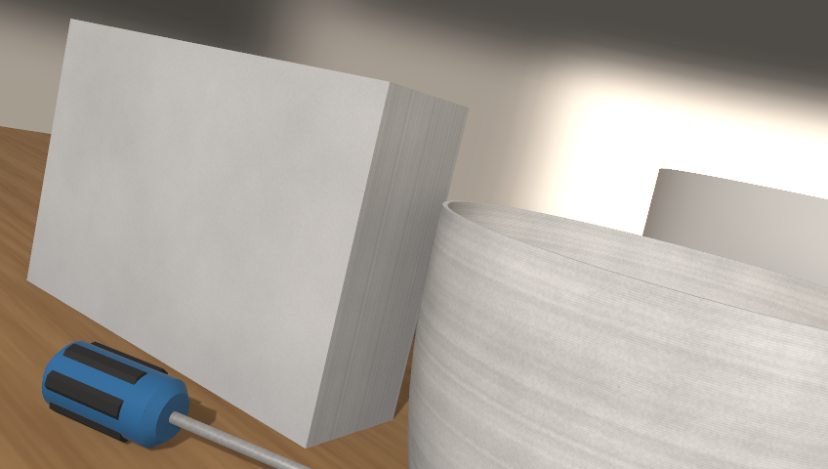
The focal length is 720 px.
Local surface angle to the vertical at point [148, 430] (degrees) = 9
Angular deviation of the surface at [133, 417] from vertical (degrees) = 5
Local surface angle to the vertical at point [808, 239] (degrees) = 2
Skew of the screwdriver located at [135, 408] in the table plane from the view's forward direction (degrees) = 72
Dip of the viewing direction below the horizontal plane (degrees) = 8
